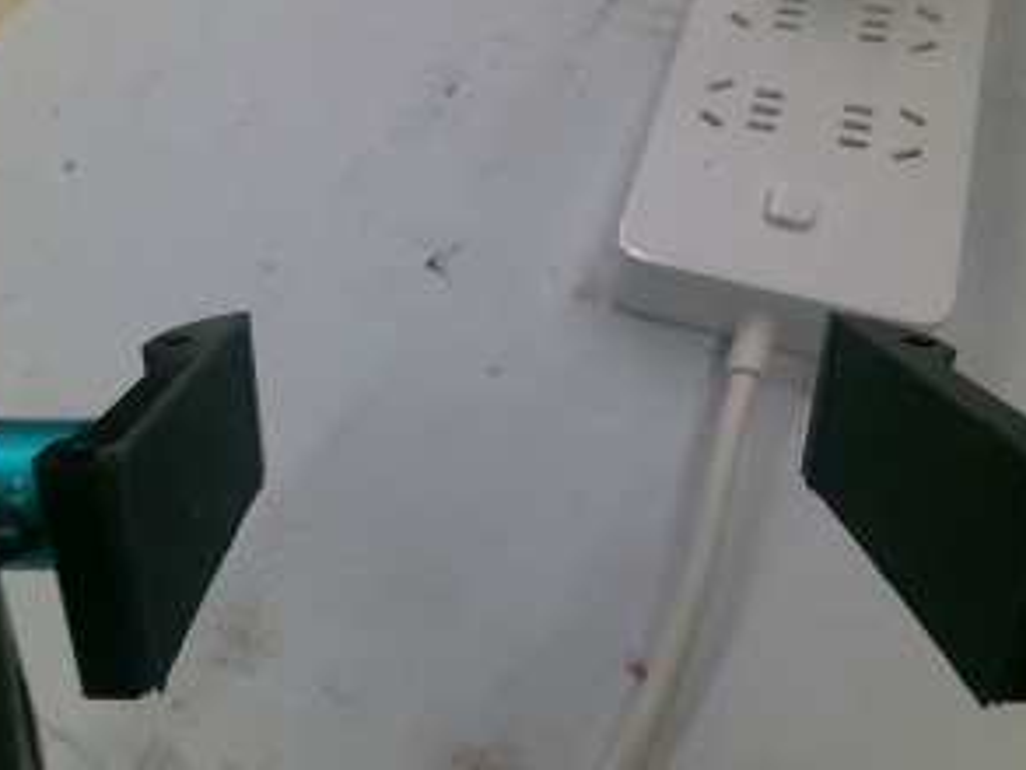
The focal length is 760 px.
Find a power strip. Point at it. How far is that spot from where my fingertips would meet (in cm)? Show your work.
Where the fingertips would meet: at (530, 400), depth ≈ 11.4 cm
Power strip: at (793, 218), depth ≈ 20.2 cm
Forward = object depth - fingertip depth = 20.2 - 11.4 = 8.8 cm
Right of the fingertips ≈ 7.7 cm
Down from the fingertips ≈ -4.3 cm
Distance = √(forward² + right² + down²) = √(8.8² + 7.7² + (-4.3)²) = 12.5 cm
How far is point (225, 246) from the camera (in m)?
0.263
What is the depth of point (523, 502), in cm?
20.8
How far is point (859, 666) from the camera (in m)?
0.179
